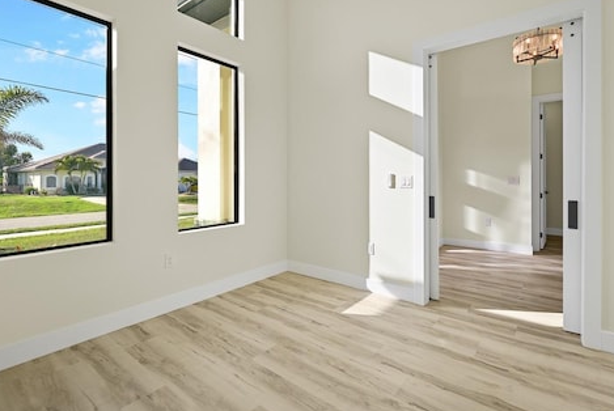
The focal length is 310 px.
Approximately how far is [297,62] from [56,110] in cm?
241

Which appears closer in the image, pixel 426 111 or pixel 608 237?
pixel 608 237

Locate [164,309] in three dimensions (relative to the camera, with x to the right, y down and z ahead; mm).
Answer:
(-1214, 900, 3062)

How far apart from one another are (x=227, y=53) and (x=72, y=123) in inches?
60.9

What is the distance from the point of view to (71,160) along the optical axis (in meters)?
2.64

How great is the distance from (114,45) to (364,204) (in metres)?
2.58

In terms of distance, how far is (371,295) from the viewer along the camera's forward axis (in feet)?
10.6

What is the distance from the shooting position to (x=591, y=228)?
1944 mm

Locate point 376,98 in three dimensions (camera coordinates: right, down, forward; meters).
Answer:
(0.74, -1.11, 3.11)

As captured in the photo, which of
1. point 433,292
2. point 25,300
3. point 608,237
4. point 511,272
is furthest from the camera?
point 511,272

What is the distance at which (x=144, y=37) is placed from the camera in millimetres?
2776

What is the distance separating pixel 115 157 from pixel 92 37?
37.7 inches

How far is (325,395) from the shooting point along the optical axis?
5.95 feet

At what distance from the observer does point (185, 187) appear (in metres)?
3.25

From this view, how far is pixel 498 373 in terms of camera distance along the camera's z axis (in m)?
1.85

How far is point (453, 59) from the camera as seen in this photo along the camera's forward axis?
5171 millimetres

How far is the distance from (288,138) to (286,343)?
2.50 m

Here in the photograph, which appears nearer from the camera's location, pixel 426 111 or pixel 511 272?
pixel 426 111

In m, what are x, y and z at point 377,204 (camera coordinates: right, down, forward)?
(0.77, -0.02, 3.22)

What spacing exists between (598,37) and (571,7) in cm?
31

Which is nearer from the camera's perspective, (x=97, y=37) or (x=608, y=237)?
(x=608, y=237)

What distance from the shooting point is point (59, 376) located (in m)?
2.21

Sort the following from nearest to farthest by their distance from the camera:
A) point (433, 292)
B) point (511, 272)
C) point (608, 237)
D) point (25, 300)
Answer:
point (608, 237), point (25, 300), point (433, 292), point (511, 272)
